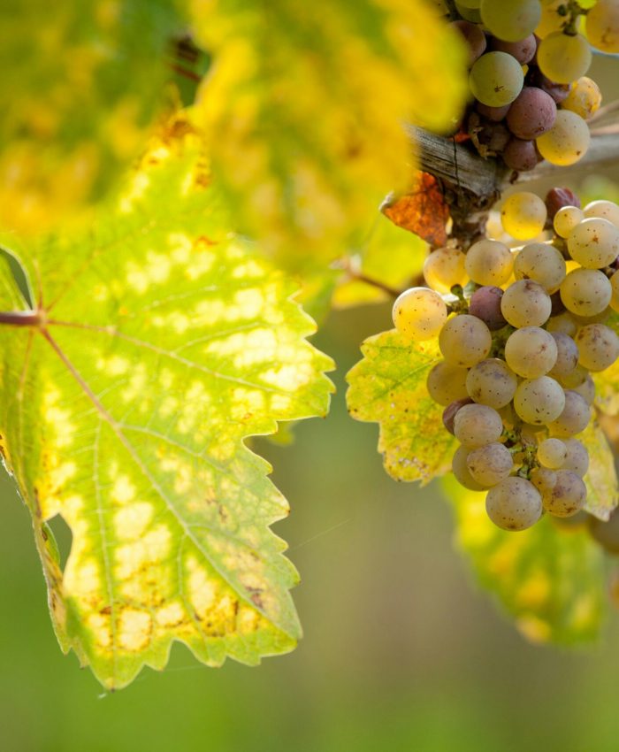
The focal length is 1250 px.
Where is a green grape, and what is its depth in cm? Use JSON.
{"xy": [464, 340], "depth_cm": 32.2}
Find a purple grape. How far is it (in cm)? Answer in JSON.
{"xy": [531, 113], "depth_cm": 32.1}
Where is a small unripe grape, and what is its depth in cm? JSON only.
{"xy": [514, 503], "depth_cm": 31.1}
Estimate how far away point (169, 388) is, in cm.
34.2
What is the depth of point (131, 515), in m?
0.345
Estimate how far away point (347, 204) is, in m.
0.226
